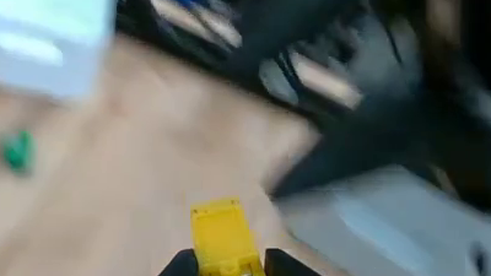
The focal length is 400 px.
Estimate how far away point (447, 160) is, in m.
0.145
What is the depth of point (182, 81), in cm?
53.0
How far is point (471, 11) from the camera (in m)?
0.130
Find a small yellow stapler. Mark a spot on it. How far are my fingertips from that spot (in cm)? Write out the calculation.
Where the fingertips would meet: at (230, 265), depth ≈ 10.9 cm
Small yellow stapler: at (226, 259), depth ≈ 9.9 cm
Forward = object depth − fingertip depth = 9.9 − 10.9 = -1.0 cm
Right of the fingertips ≈ -0.2 cm
Down from the fingertips ≈ -0.3 cm
Distance = √(forward² + right² + down²) = √((-1.0)² + (-0.2)² + (-0.3)²) = 1.1 cm
